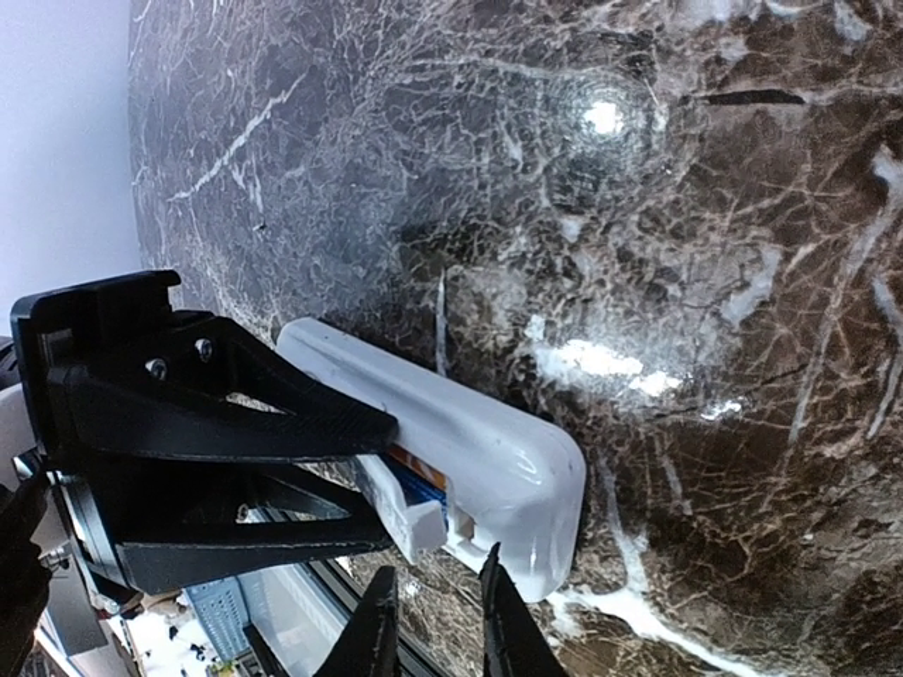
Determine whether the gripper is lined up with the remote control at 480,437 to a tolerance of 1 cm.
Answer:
Nope
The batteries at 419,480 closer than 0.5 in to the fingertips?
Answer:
Nope
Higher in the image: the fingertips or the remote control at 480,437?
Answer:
The remote control at 480,437
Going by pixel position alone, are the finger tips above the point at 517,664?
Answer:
Yep
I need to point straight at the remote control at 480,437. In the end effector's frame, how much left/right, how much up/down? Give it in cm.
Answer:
Right 0.9 cm / up 2.4 cm
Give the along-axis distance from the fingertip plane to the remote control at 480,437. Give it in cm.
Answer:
2.1 cm
